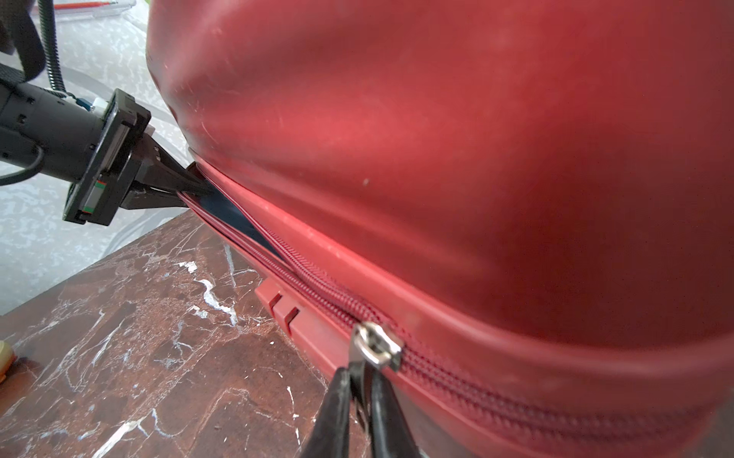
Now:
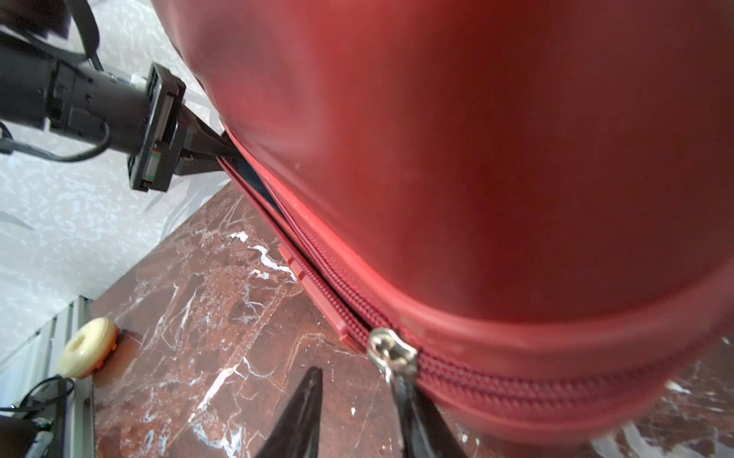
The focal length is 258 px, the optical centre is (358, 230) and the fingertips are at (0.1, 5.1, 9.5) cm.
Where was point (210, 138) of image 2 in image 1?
[170, 172]
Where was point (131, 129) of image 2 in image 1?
[73, 155]
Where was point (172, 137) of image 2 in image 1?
[122, 167]
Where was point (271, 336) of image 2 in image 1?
[191, 387]
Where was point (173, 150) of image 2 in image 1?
[122, 181]
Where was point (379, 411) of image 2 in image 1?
out of view
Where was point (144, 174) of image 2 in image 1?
[82, 205]
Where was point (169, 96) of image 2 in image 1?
[124, 126]
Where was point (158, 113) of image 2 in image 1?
[108, 142]
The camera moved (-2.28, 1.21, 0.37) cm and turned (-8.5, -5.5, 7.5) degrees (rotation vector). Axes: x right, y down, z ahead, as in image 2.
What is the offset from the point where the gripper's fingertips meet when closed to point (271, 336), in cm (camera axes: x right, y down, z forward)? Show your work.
In image 1: (191, 387)
Lens distortion: small, but non-square pixels can throw off triangulation
Depth ≈ 25.2 cm
Right of the camera ≈ -8.5 cm
Down from the camera ≈ 9.6 cm
Offset = (right, down, depth) − fingertips = (-8.5, 9.6, 25.2) − (0.1, 5.1, 9.5) = (-8.6, 4.5, 15.7) cm
Would the fingertips close on that exact spot? no
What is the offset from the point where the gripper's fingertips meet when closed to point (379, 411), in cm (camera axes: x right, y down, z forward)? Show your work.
In image 1: out of view, so can't triangulate
Depth ≈ 17.3 cm
Right of the camera ≈ 1.4 cm
Down from the camera ≈ 11.3 cm
Offset = (right, down, depth) − fingertips = (1.4, 11.3, 17.3) − (0.1, 5.1, 9.5) = (1.3, 6.2, 7.8) cm
Would the fingertips close on that exact spot? no
